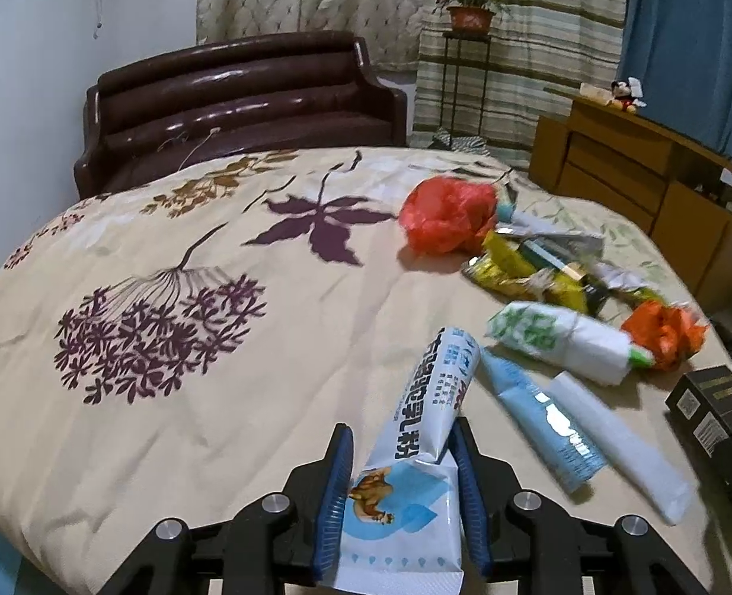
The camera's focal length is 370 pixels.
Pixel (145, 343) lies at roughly 7 inches from the camera.
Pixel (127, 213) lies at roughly 14 inches from the camera.
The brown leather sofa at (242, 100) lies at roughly 78 inches from the camera.
